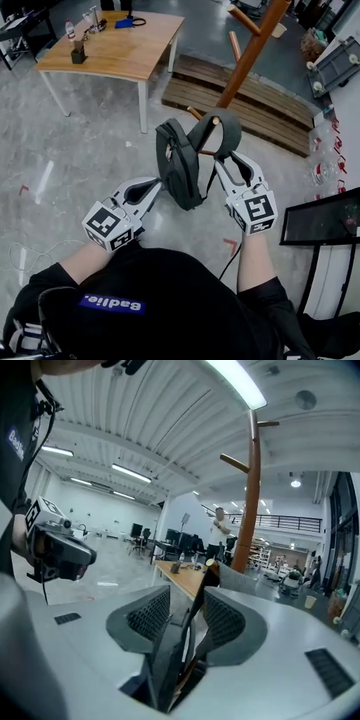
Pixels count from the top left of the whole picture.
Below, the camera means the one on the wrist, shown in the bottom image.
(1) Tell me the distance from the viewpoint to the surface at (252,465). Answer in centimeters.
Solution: Around 19.6 centimeters.
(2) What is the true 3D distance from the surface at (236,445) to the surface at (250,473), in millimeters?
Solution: Close to 1865 millimeters.
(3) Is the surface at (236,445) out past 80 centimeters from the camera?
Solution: yes
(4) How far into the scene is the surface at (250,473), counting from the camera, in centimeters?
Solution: Looks like 20.3 centimeters.
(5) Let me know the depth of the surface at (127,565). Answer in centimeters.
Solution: Maybe 307.4 centimeters.
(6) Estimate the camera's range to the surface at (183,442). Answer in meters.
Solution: Estimated at 1.509 meters.
